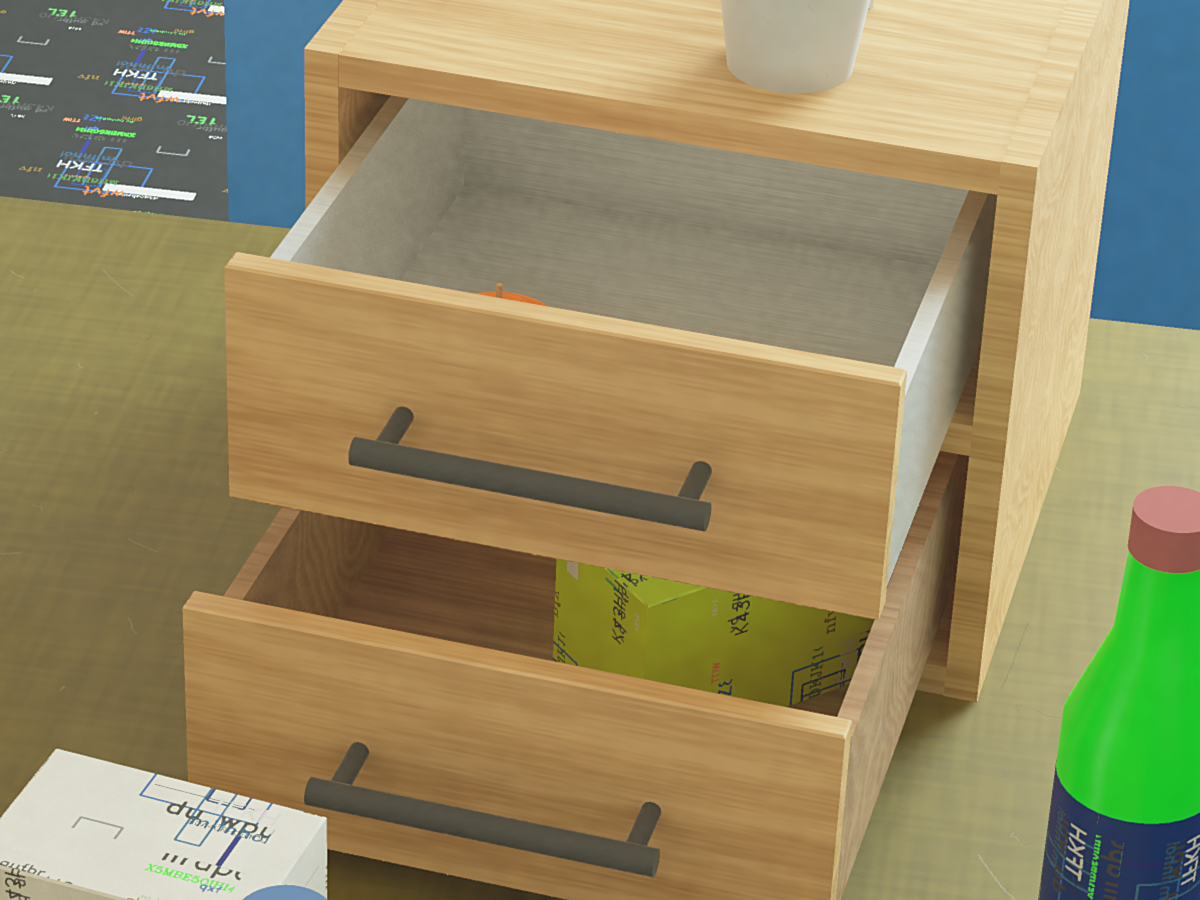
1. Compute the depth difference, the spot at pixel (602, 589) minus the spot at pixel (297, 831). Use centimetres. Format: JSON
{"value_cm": 29}
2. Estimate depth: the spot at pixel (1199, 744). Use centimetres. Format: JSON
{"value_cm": 130}
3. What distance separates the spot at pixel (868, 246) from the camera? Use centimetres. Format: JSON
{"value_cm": 160}
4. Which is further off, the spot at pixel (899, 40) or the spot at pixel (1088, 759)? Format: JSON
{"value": "spot at pixel (899, 40)"}
